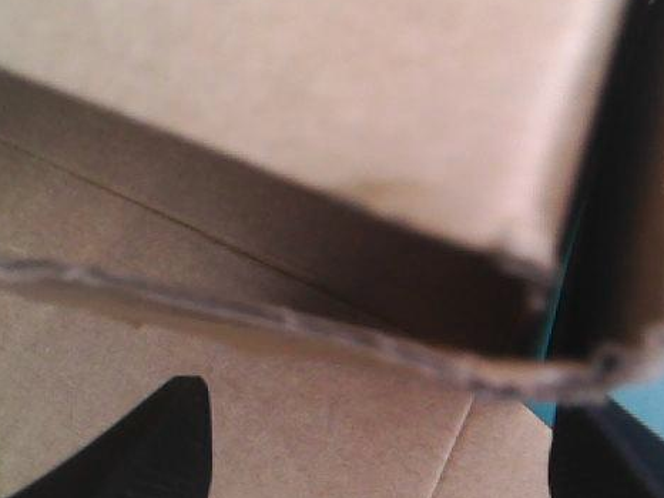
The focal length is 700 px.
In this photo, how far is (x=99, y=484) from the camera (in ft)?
0.281

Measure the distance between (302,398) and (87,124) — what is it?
12.9 cm

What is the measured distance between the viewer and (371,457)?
0.745 ft

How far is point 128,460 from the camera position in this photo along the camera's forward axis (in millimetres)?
91

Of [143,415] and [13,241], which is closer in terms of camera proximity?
[143,415]

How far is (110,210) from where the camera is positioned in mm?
260

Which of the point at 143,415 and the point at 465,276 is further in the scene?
the point at 465,276

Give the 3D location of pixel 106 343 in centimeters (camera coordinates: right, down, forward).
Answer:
(-7.9, 3.3, 25.3)

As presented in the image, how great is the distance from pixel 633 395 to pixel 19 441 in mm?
207

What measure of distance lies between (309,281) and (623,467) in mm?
158

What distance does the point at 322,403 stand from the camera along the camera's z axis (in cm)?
23.3

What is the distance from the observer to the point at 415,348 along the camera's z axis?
226mm

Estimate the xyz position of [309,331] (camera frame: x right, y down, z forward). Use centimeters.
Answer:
(-0.7, 2.7, 23.4)

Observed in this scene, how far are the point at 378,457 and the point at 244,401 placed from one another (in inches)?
1.91

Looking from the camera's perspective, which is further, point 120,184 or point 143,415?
point 120,184

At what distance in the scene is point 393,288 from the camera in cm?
23.2

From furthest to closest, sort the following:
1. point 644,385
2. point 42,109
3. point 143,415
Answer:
point 42,109 > point 644,385 > point 143,415

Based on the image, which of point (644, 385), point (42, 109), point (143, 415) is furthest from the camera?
point (42, 109)

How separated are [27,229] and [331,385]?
0.415 feet

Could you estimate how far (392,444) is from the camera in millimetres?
226

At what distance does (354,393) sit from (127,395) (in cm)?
7.9

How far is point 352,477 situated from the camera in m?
0.228

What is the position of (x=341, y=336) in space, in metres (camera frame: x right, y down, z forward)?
(0.003, 0.029, 0.232)
